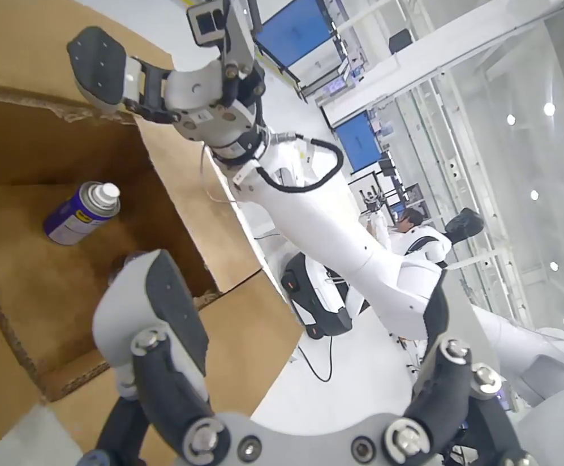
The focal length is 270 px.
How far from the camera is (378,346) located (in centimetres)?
347.0

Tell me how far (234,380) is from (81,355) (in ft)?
0.62

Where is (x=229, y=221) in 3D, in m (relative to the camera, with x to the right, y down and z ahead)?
(-0.076, -0.017, 0.404)

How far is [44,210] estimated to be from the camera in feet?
1.17

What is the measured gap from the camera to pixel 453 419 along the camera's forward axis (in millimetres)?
58

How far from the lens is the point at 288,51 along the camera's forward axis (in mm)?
4109

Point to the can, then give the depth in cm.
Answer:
(83, 212), 30.9 cm

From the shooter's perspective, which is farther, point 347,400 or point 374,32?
point 374,32

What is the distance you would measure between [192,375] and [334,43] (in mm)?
5115

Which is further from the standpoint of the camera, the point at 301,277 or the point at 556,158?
the point at 556,158

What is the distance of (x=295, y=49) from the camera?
163.15 inches

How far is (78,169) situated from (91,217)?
0.10 meters

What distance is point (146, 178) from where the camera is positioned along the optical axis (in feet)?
1.38

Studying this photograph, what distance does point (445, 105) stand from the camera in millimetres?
5753

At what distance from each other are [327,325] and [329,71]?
4746 millimetres

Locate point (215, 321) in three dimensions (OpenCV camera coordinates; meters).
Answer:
(-0.074, 0.098, 0.298)

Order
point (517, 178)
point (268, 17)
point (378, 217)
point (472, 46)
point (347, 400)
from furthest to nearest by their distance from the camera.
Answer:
point (517, 178), point (472, 46), point (268, 17), point (347, 400), point (378, 217)

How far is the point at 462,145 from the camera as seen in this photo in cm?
574.0
